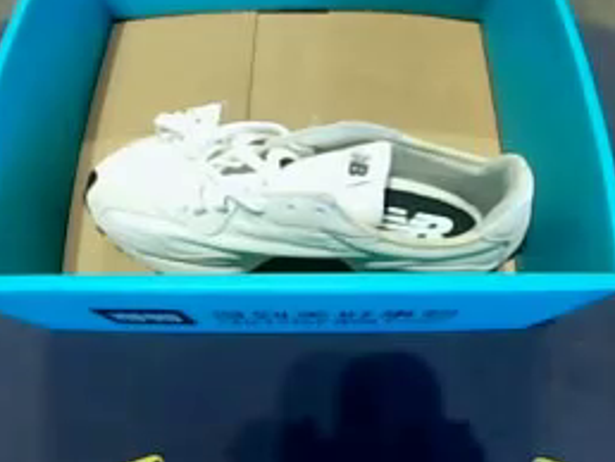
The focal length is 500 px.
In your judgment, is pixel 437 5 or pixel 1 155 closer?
pixel 1 155

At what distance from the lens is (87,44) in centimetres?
38.9

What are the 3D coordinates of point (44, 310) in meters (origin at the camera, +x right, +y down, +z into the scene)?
(-0.160, 0.044, 0.271)

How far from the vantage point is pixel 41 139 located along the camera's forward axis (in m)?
0.329

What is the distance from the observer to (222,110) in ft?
1.325

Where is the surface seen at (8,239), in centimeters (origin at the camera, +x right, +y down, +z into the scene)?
(-19.5, 0.0, 28.7)

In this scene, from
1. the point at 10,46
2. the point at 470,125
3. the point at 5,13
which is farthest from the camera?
the point at 5,13

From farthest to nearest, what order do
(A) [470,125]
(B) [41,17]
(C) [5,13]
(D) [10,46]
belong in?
(C) [5,13]
(A) [470,125]
(B) [41,17]
(D) [10,46]

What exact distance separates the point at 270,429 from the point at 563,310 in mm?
213

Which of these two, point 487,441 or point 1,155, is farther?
point 487,441

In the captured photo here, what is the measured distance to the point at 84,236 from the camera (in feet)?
1.214

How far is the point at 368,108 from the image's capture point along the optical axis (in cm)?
40.6

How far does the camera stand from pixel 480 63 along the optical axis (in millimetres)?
424

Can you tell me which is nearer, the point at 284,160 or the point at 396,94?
the point at 284,160

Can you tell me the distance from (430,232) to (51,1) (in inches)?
12.81

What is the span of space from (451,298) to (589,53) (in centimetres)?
37.5

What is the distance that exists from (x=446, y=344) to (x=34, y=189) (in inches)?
12.57

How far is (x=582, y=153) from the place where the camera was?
0.266 m

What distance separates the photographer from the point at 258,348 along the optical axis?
0.348 metres

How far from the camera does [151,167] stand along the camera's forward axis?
0.309m

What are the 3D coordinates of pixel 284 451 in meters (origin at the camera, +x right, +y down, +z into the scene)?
(-0.018, 0.152, 0.324)

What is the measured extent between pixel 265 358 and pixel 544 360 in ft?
0.691

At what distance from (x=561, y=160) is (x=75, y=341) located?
0.369 meters
